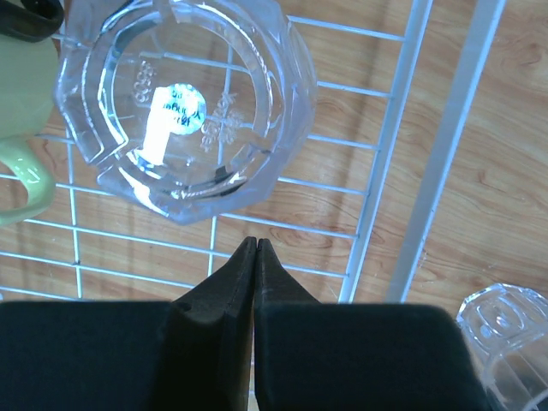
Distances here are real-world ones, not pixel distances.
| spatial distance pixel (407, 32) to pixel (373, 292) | 18.0 centimeters |
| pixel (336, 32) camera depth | 19.6 centimeters |
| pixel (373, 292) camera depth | 25.6 centimeters |
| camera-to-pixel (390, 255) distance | 24.5 centimeters |
